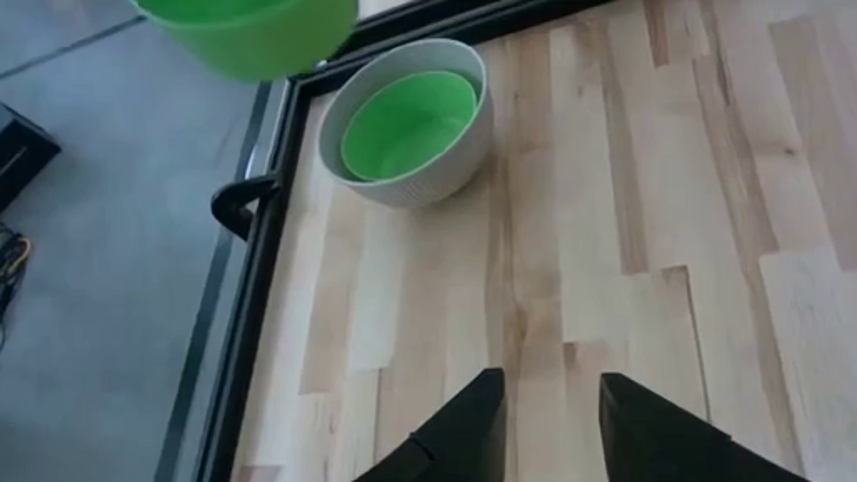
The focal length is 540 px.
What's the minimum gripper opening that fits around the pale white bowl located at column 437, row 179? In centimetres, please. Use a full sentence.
The breadth of the pale white bowl located at column 437, row 179 is about 14.7 cm.
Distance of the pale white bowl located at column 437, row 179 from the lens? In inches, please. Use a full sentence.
The camera sees the pale white bowl located at column 437, row 179 at a depth of 15.9 in.
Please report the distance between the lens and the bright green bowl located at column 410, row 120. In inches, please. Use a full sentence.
In this image, the depth of the bright green bowl located at column 410, row 120 is roughly 19.1 in.
